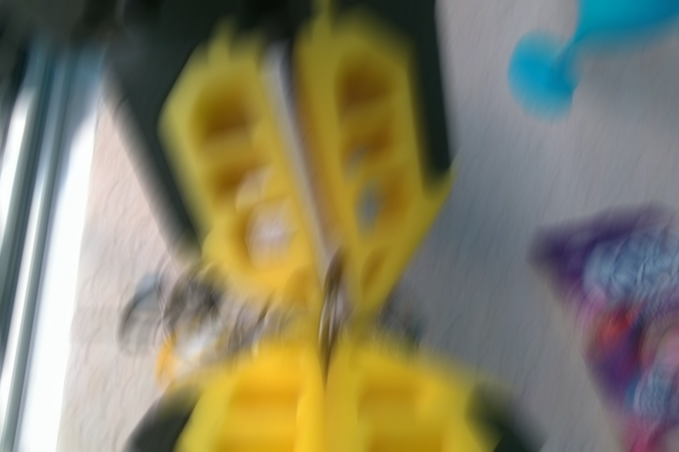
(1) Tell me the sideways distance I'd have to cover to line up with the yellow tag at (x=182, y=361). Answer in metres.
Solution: left 0.09
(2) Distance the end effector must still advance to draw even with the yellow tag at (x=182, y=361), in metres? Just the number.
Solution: 0.13
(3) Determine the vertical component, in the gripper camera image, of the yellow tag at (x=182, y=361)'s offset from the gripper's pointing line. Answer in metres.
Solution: down 0.14
